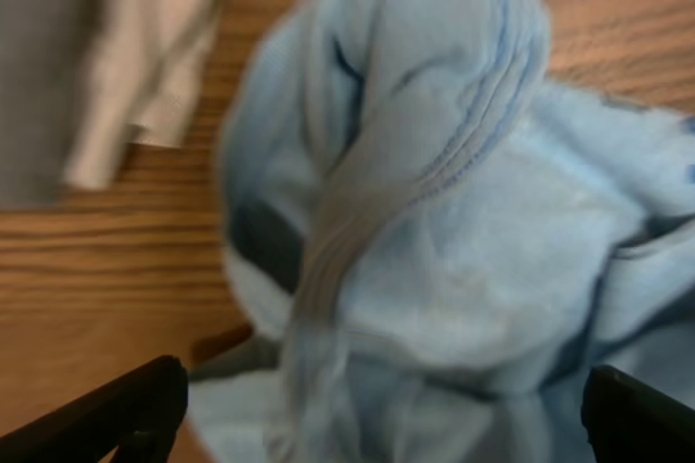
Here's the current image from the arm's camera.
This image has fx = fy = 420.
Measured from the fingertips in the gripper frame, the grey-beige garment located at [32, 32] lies 0.086 m to the left, 0.072 m up and 0.042 m forward.
